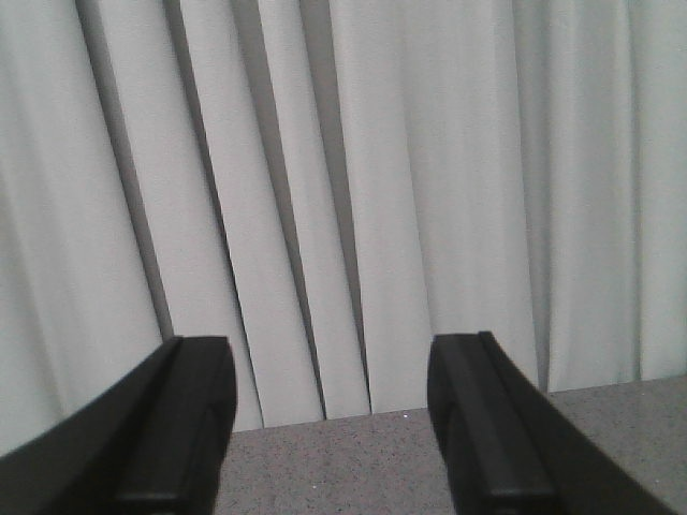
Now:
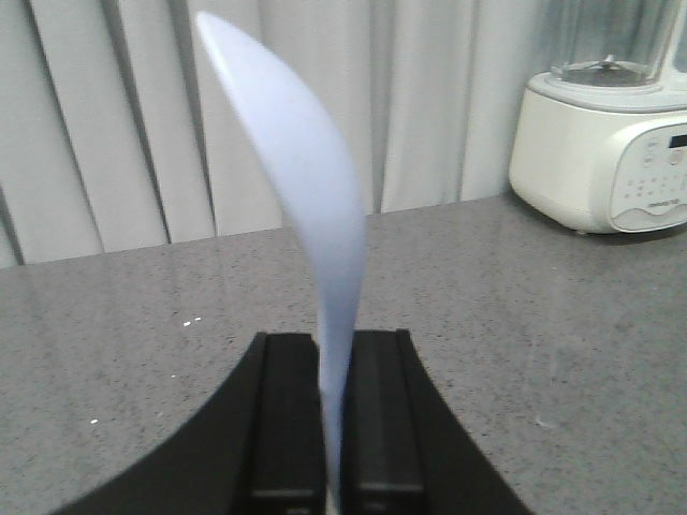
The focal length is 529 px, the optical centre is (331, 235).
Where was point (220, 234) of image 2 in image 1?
[376, 411]
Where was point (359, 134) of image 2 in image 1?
[521, 309]
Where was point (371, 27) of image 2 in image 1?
[530, 205]
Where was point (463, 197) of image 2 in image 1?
[644, 376]
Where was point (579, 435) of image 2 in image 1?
out of view
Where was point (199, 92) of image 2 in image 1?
[361, 274]
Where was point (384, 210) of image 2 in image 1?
[552, 390]
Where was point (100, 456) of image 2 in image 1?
out of view
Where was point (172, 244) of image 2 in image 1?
[328, 420]
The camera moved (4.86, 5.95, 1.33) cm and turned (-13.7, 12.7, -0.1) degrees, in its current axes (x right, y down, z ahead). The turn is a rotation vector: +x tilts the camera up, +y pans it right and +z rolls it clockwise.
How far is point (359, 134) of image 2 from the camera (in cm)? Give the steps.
Match in image 1: (521, 309)
Lens distortion: small
Without the rotation = (521, 309) rotated by (13.7, -12.7, 0.1) degrees = (395, 181)
Parallax in y = 181 − 134 = 47 px
Pixels from centre = 181 − 235 = -54 px
Depth = (focal length × move down − pixels from centre × move ahead) / parallax = (529 × 5.95 − (-54) × 1.33) / 47 = (3147.55 − (-71.82)) / 47 = 3219.37 / 47 = 68.5 cm
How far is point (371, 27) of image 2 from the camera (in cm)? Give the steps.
Match in image 1: (530, 205)
Lens distortion: small
Without the rotation = (530, 205) rotated by (13.7, -12.7, 0.1) degrees = (410, 79)
Parallax in y = 79 − 27 = 52 px
Pixels from centre = 79 − 235 = -156 px
Depth = (focal length × move down − pixels from centre × move ahead) / parallax = (529 × 5.95 − (-156) × 1.33) / 52 = (3147.55 − (-207.48)) / 52 = 3355.03 / 52 = 64.5 cm
